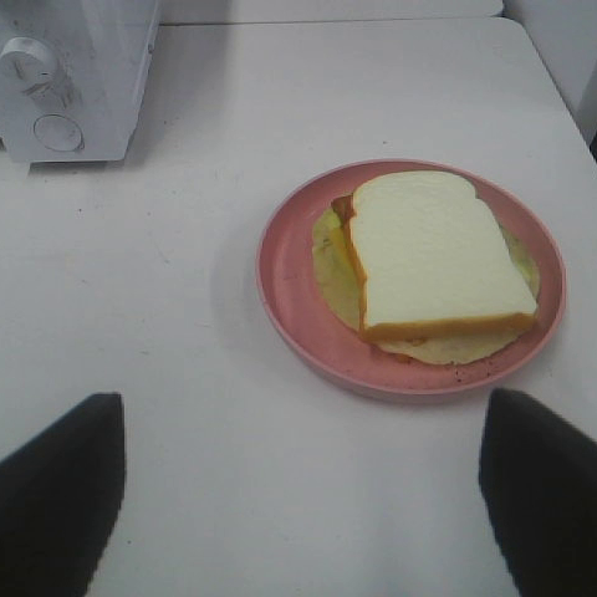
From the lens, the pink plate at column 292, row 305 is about 17.1 in away.
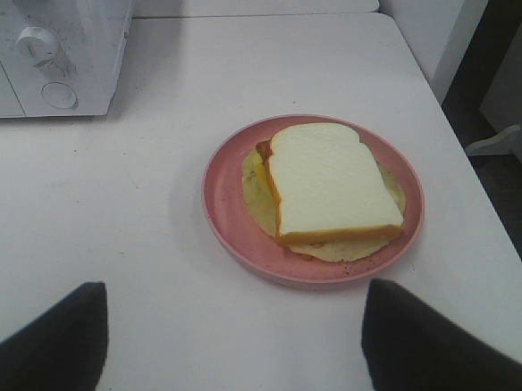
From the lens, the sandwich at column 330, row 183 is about 15.8 in away.
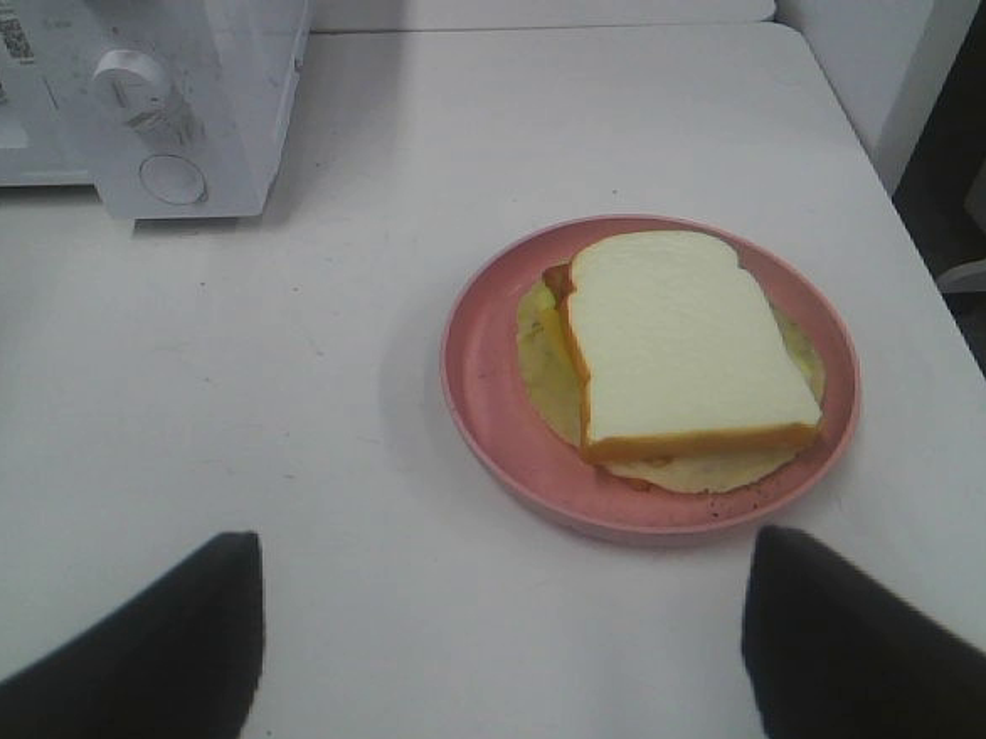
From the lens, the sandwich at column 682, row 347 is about 15.8 in away.
